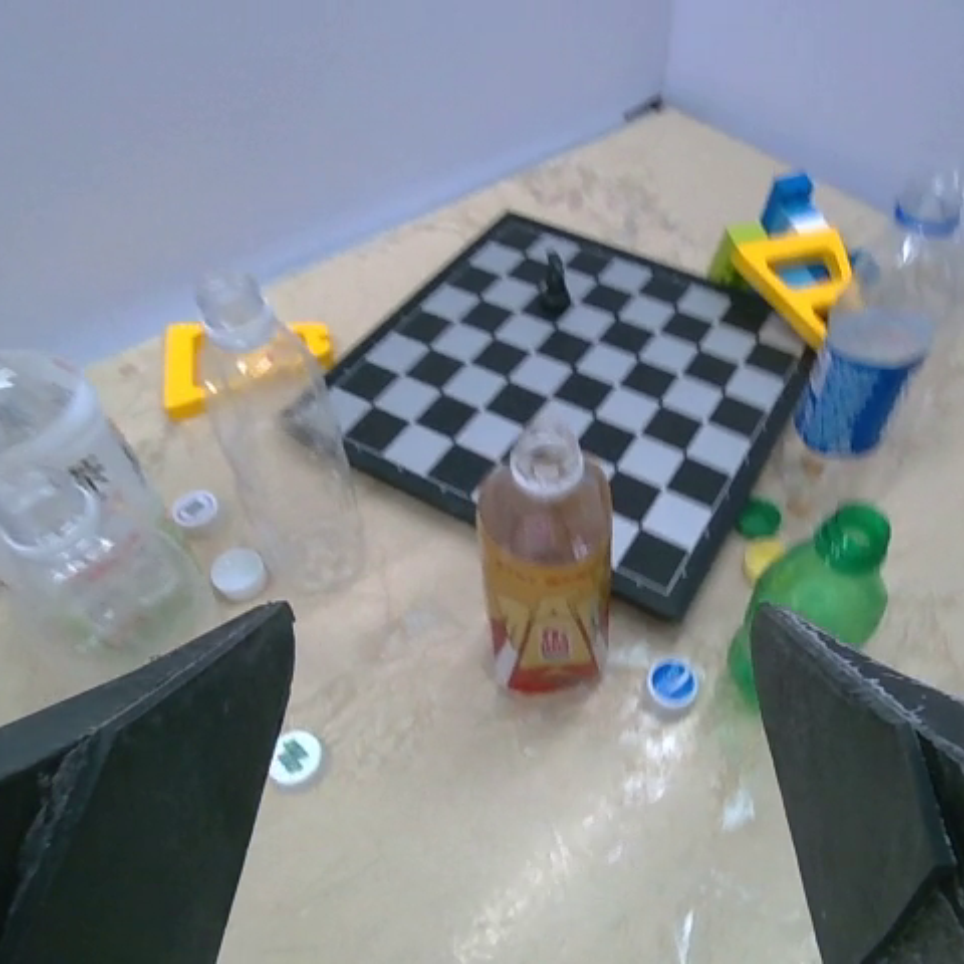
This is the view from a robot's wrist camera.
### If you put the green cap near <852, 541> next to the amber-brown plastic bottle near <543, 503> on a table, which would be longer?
The amber-brown plastic bottle

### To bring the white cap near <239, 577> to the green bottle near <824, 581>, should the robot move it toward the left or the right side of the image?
Right

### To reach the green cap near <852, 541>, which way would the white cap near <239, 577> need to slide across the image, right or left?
Right

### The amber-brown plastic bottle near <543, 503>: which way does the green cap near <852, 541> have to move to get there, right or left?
Left

